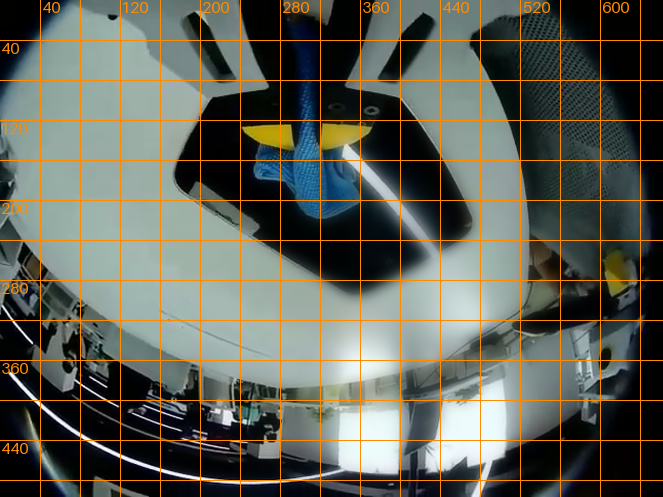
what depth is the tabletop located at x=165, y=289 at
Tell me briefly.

About 287 mm.

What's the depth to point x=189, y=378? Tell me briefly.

I'd estimate 1524 mm.

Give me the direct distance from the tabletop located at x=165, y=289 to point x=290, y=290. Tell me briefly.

I'd say 218 mm.

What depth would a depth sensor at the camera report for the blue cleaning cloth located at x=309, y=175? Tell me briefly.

Around 107 mm.

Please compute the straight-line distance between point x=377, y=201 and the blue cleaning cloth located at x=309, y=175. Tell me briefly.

Straight line: 71 mm.

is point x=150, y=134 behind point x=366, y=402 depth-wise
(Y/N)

N

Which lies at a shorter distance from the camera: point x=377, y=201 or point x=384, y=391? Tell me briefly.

Point x=377, y=201, by the look of it.

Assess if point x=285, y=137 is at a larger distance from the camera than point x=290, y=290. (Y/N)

N

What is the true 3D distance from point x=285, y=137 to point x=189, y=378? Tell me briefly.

About 2301 mm apart.

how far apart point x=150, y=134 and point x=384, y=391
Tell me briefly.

~5088 mm

